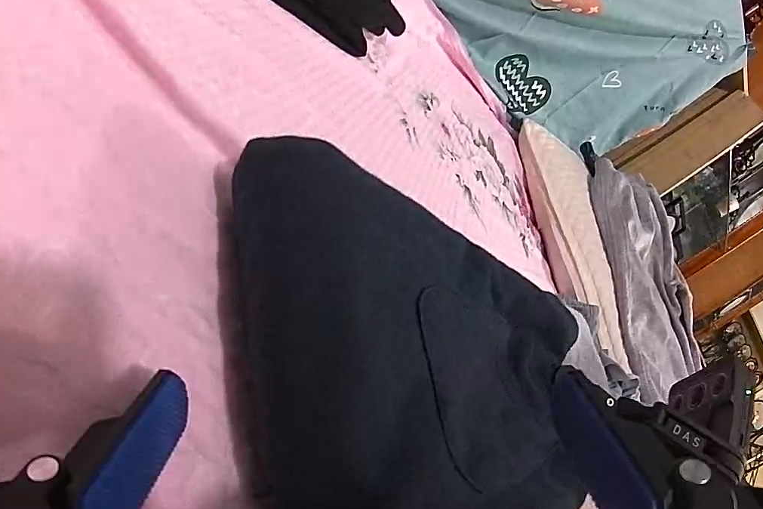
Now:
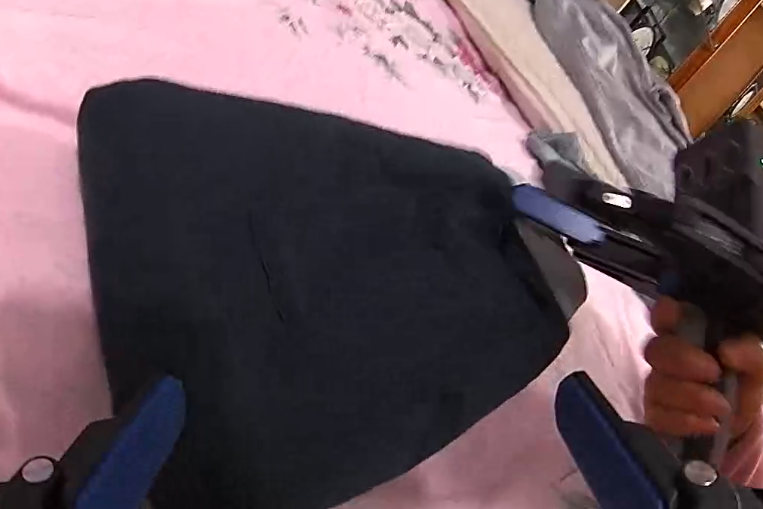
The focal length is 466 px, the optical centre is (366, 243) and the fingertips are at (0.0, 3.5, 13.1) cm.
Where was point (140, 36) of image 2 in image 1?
[291, 87]
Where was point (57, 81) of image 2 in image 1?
[215, 98]
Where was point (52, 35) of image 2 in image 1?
[215, 45]
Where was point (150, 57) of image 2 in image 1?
[297, 115]
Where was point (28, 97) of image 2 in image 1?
[187, 100]
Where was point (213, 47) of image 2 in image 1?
[349, 129]
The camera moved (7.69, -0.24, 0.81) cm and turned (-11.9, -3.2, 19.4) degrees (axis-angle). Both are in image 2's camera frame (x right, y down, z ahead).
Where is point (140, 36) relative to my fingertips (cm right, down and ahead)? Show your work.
In image 1: (291, 87)
Lens distortion: too large to triangulate
Estimated depth ≈ 26.3 cm
Right of the camera ≈ -15.1 cm
Down from the camera ≈ -13.8 cm
From the fingertips = (right, down, depth) - fingertips = (-15.1, -13.8, 26.3) - (0.0, 3.5, 13.1) = (-15.1, -17.3, 13.2) cm
Between the fingers? no
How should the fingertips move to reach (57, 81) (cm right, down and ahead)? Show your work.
In image 1: (215, 98)
Lens distortion: too large to triangulate
Estimated depth ≈ 20.3 cm
Right of the camera ≈ -16.9 cm
Down from the camera ≈ -8.8 cm
From the fingertips = (right, down, depth) - fingertips = (-16.9, -8.8, 20.3) - (0.0, 3.5, 13.1) = (-16.9, -12.3, 7.2) cm
Between the fingers? no
